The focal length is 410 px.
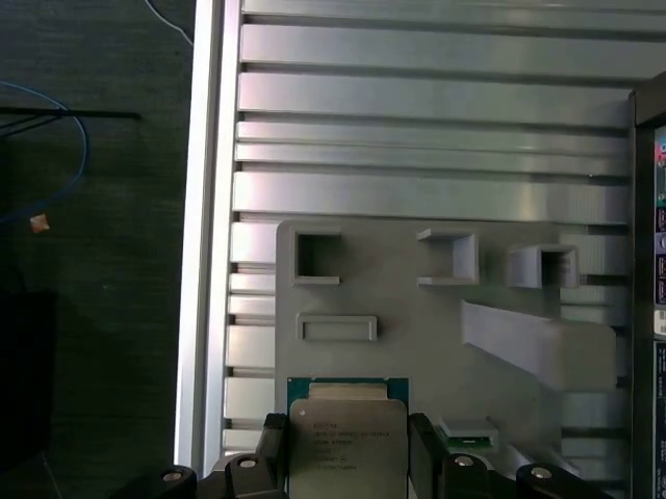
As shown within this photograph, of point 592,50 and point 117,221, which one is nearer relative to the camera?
point 592,50

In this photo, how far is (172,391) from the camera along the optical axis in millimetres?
1138

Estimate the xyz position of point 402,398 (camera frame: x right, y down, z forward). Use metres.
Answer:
(0.026, 0.054, 0.154)

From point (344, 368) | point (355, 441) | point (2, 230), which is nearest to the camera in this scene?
point (355, 441)

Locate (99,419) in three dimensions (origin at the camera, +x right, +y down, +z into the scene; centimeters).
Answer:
(-65.0, 45.8, 113.0)

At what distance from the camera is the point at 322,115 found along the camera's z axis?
323mm

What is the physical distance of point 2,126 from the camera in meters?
1.080

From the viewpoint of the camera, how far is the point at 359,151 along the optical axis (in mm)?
322

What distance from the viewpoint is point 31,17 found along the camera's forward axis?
1179mm

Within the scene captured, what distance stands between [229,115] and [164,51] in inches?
41.44

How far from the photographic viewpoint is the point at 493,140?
0.323m

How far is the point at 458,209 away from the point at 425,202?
27mm

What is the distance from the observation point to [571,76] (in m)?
0.325

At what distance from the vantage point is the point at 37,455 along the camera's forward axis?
1122mm

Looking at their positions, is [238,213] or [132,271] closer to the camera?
[238,213]

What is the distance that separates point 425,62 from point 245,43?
0.143 metres

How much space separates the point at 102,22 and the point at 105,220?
577mm

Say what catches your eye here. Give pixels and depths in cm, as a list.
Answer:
- cpu (348, 437): 14.2 cm
